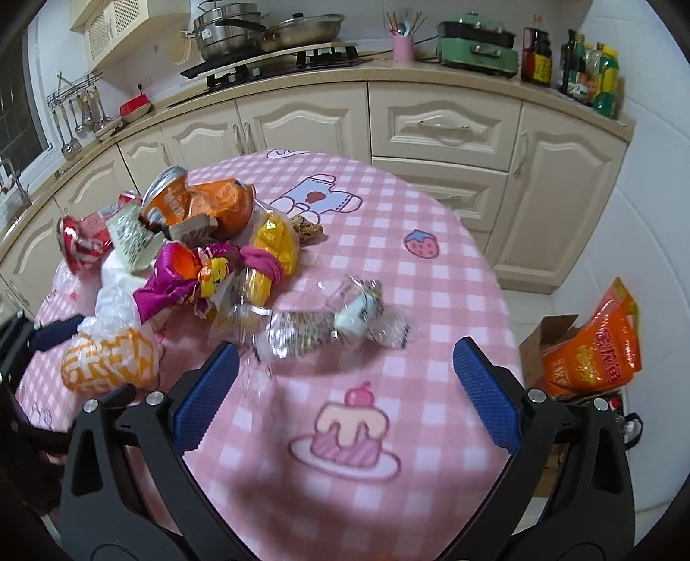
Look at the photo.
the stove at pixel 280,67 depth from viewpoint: 748 millimetres
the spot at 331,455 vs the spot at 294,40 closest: The spot at 331,455
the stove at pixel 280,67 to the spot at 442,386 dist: 1045 millimetres
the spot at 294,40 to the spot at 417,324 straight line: 924 millimetres
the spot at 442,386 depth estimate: 124 millimetres
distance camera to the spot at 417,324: 152 millimetres
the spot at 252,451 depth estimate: 106 millimetres
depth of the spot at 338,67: 588 millimetres
